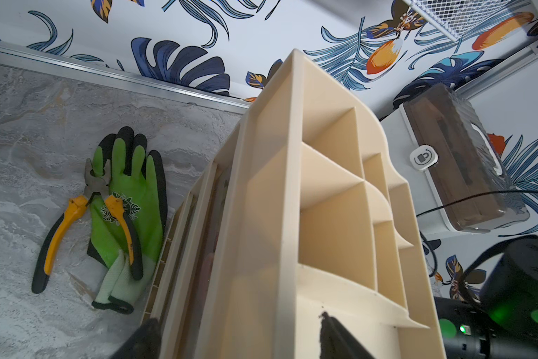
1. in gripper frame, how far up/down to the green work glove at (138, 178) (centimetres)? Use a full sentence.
The TCP, moving up or down in the gripper frame to center on the green work glove at (138, 178), needs to go 4.1 centimetres down.
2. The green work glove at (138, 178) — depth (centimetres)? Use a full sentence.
The green work glove at (138, 178) sits 33.8 centimetres from the camera.
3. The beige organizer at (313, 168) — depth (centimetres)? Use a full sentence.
The beige organizer at (313, 168) sits 13.4 centimetres from the camera.
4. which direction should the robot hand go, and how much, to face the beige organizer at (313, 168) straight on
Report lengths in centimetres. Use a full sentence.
Getting the TCP in line with the beige organizer at (313, 168) takes 4.1 centimetres to the right and 4.2 centimetres up.
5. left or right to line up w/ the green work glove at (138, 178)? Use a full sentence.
The green work glove at (138, 178) lies to the gripper's left.
